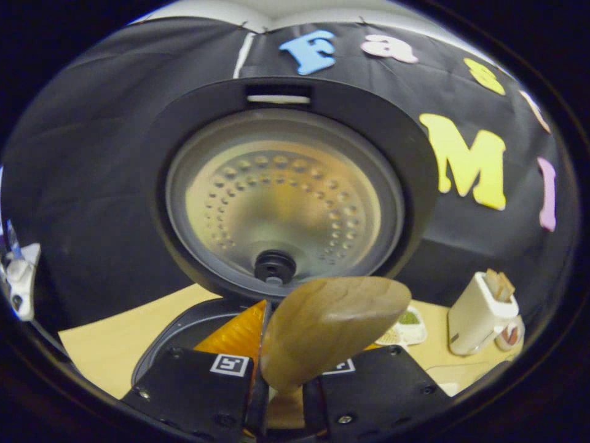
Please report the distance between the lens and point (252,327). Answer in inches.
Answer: Approx. 3.6 in
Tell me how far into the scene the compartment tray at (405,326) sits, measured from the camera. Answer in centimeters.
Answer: Approx. 37.0 cm
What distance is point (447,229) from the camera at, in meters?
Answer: Approx. 0.529 m
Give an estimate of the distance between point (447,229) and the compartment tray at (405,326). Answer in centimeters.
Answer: Approx. 39.2 cm
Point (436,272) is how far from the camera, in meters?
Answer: Approx. 0.553 m
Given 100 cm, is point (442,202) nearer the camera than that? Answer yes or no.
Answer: Yes
